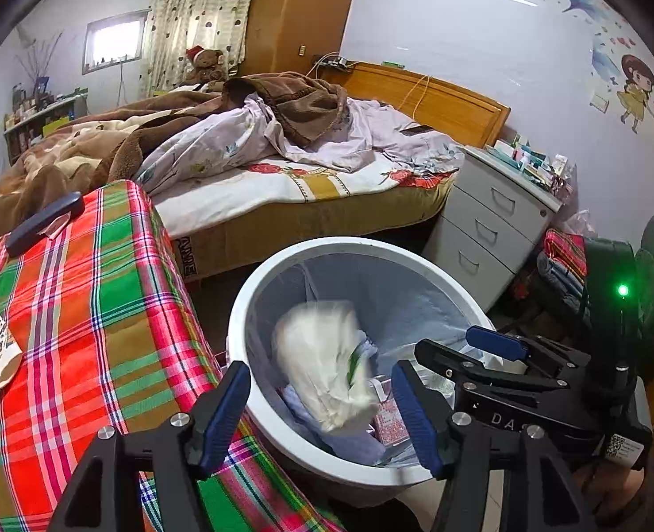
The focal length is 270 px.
nearer of the point at (151, 359) and the point at (190, 491) ... point at (190, 491)
camera depth of the point at (277, 440) (meters) ... 0.127
the point at (422, 81) depth (from camera) (meters) ... 1.175
viewer distance to the point at (378, 151) (meters) ... 1.033
the point at (416, 293) distance from viewpoint (meters) ... 0.292
the point at (263, 160) camera distance (meters) ... 0.742
